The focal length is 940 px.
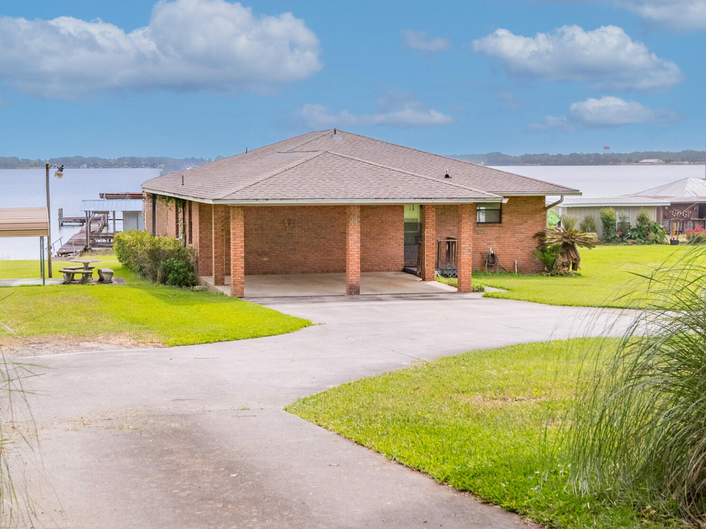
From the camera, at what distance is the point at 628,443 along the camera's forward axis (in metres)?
6.01

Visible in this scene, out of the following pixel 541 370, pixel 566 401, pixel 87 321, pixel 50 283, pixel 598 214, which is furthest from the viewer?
pixel 598 214

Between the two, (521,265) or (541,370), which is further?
(521,265)

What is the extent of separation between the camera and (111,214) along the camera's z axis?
66143mm

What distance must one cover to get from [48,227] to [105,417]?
20.3 m

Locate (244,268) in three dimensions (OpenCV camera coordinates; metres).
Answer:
(-2.88, 0.09, 24.73)

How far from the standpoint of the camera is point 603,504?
19.3 ft

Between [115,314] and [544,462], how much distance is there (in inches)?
521

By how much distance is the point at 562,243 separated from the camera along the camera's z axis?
1134 inches

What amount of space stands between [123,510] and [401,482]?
1944mm

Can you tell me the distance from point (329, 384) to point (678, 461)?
6103 mm

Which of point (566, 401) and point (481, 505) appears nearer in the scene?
point (481, 505)

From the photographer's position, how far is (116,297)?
70.3ft

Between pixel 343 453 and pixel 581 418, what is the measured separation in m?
2.06

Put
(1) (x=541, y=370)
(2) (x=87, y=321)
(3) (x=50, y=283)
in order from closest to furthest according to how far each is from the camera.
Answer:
(1) (x=541, y=370), (2) (x=87, y=321), (3) (x=50, y=283)

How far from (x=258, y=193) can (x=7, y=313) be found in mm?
6068

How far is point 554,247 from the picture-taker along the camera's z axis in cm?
2876

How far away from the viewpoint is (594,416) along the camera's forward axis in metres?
6.30

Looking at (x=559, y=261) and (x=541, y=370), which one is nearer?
(x=541, y=370)

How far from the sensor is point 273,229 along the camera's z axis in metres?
25.9

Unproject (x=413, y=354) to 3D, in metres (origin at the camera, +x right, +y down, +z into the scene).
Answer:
(0.89, 1.34, 14.10)

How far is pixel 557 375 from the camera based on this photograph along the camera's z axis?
454 inches

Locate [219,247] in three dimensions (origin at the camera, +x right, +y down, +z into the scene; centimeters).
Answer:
(-337, -42, 2345)
